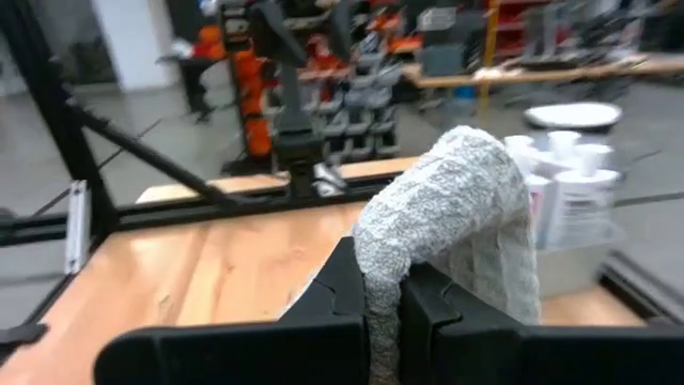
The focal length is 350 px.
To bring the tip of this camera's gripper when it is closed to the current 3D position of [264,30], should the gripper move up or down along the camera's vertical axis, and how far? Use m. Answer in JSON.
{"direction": "up", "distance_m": 0.196}

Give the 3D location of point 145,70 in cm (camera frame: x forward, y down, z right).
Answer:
(437.5, -159.2, -252.6)

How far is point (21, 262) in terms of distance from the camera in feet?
1.872

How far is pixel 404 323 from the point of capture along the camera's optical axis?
0.251 ft

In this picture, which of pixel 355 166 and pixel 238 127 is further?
pixel 238 127

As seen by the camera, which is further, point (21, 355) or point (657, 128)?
point (657, 128)

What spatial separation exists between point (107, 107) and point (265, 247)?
4.570m

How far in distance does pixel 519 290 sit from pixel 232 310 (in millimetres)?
412

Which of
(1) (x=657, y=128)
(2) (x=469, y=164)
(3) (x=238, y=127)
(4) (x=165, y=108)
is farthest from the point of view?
(4) (x=165, y=108)

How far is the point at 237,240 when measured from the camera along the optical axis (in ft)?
1.945

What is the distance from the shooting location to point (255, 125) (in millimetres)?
2581

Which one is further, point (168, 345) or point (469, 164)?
point (469, 164)

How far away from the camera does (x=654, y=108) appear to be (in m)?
3.716

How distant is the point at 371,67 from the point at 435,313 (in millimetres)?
2242

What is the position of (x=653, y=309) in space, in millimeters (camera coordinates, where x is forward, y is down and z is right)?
(380, 127, 343)

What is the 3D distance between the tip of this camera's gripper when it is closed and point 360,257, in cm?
2.4

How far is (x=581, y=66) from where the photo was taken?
7.127ft

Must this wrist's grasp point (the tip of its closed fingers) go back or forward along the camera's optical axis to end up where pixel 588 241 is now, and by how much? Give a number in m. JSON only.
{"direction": "forward", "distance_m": 0.289}

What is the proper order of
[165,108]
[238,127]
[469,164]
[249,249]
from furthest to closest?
[165,108] → [238,127] → [249,249] → [469,164]

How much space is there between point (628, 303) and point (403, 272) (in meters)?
0.470

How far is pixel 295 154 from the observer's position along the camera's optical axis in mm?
620

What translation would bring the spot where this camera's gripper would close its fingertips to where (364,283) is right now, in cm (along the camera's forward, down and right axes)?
(-3.1, 0.2, -0.6)

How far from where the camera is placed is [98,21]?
4.039m

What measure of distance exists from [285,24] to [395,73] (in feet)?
6.257

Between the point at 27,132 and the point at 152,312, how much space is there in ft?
15.949

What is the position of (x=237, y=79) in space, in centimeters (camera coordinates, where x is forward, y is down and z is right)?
(246.7, -82.4, -75.9)

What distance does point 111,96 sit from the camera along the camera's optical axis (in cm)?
450.1
